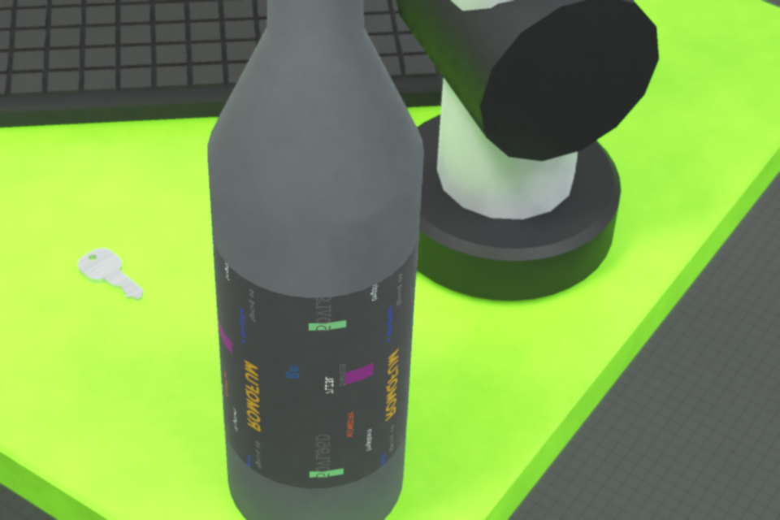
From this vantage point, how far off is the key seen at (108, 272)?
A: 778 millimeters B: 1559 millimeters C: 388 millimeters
A
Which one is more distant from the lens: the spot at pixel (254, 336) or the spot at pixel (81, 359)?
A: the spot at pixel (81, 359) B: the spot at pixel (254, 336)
A
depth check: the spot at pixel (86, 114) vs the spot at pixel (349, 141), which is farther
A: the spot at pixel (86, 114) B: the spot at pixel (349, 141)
A
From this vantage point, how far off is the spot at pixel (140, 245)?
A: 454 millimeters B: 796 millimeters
B
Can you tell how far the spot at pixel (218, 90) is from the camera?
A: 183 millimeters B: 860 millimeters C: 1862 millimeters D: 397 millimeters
B
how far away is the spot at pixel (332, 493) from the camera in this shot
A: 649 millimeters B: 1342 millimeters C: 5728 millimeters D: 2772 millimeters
A
